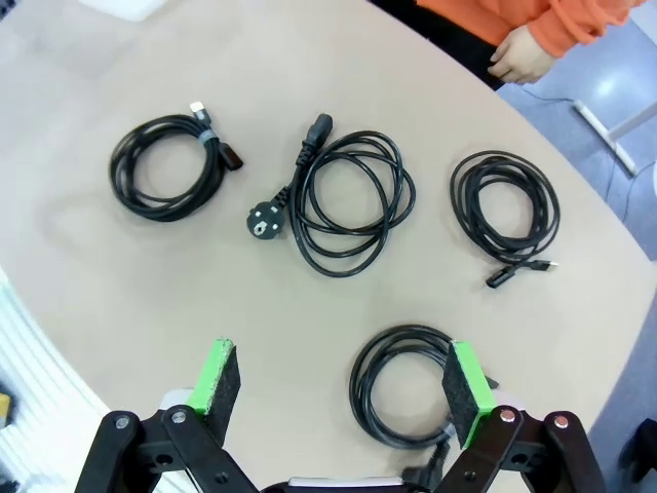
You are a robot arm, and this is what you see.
### Estimate how far from the lens the spot at pixel x=624, y=130 is.
129.7 cm

### Say how far the spot at pixel x=185, y=292 is from the spot at pixel x=327, y=276.
14.7 cm

### closer to camera: the spot at pixel x=254, y=22 or the spot at pixel x=540, y=438?
The spot at pixel x=540, y=438

### What is the Euclidean distance between the spot at pixel x=254, y=22 and the spot at pixel x=540, y=438?
51.2 cm

